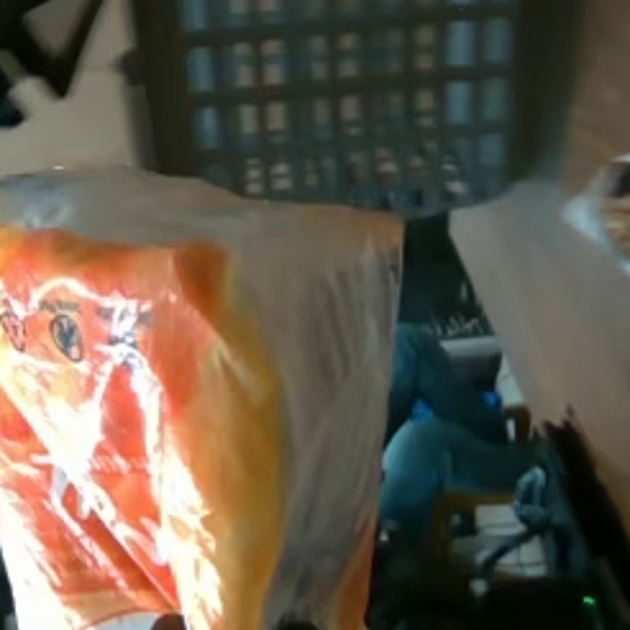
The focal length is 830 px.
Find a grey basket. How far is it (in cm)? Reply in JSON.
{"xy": [352, 19], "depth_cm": 49.4}
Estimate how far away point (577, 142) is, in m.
0.523
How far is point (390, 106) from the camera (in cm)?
52.8
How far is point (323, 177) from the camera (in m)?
0.548
